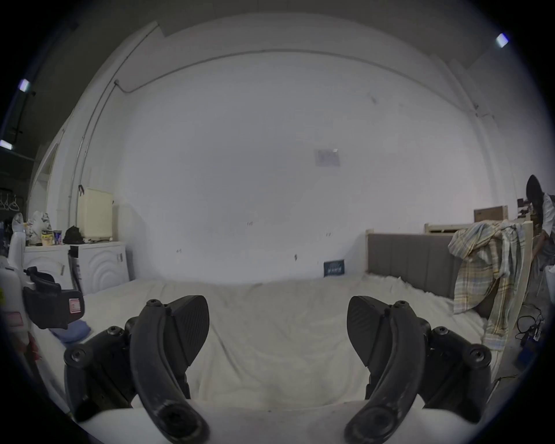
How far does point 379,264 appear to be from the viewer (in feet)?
3.189

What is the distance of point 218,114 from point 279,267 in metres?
1.521

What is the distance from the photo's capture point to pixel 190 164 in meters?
1.285

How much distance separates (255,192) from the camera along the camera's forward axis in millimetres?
1276

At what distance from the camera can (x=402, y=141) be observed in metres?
1.316

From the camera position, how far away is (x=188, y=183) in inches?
50.18

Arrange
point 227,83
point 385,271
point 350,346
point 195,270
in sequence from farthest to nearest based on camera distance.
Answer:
1. point 227,83
2. point 195,270
3. point 385,271
4. point 350,346

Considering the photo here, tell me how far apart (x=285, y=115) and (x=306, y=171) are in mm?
596

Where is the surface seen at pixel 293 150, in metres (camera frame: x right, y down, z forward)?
(0.134, -0.602, 1.296)

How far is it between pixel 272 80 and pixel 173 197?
1.559m

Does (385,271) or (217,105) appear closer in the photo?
(385,271)

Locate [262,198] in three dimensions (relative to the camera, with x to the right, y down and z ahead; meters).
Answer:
(-0.117, -0.185, 1.273)

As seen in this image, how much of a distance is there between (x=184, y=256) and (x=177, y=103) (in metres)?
1.675

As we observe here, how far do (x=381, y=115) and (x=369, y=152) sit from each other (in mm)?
601

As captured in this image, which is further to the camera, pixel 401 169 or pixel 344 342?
pixel 401 169

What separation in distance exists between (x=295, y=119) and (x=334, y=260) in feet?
4.194

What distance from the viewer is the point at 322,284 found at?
101.8cm

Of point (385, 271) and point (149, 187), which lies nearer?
point (385, 271)

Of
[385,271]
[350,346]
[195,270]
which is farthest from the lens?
[195,270]

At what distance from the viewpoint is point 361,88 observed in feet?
4.420

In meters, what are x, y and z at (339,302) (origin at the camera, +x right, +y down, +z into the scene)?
(0.306, 0.394, 0.711)

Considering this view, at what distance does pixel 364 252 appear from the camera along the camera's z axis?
1.249 meters

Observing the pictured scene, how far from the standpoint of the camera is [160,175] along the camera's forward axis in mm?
1275
